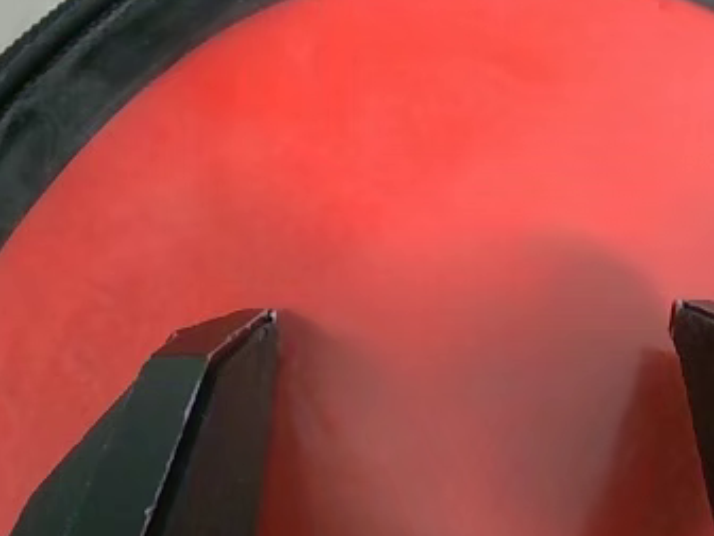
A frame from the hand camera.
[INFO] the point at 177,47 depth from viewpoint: 11.1 centimeters
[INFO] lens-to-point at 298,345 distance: 10.3 centimeters
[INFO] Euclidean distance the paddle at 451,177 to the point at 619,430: 3.9 centimeters
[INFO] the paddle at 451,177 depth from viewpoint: 11.3 centimeters
